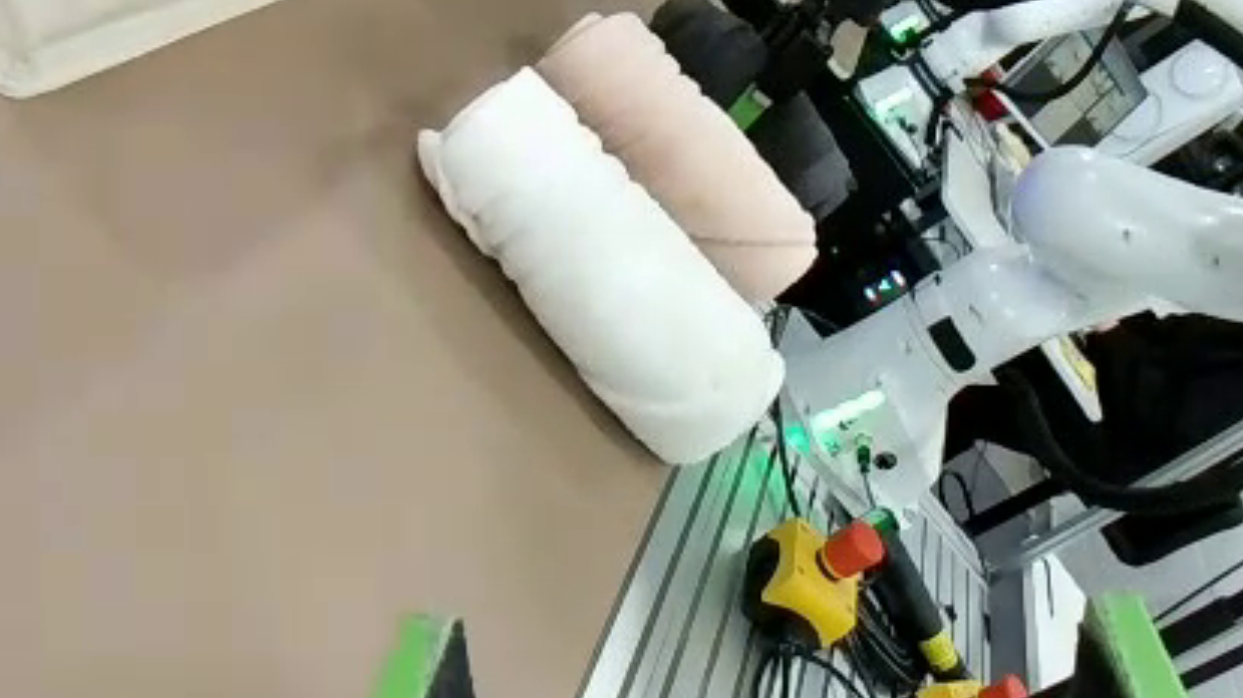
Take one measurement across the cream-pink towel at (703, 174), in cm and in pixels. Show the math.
Real size ≈ 21.0 cm
Opposite edges: (573, 28), (795, 277)
Size in pixels = √((795 − 573)² + (277 − 28)²) = 334 px
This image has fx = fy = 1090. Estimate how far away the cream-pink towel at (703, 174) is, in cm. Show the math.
Distance = focal length × real size ÷ size in pixels = 1090 × 21.0 ÷ 334 = 68.5 cm
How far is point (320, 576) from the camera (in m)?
0.344
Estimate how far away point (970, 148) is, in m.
2.529
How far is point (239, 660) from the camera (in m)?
0.300
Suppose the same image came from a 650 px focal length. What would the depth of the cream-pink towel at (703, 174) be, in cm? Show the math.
Distance = focal length × real size ÷ size in pixels = 650 × 21.0 ÷ 334 = 40.9 cm
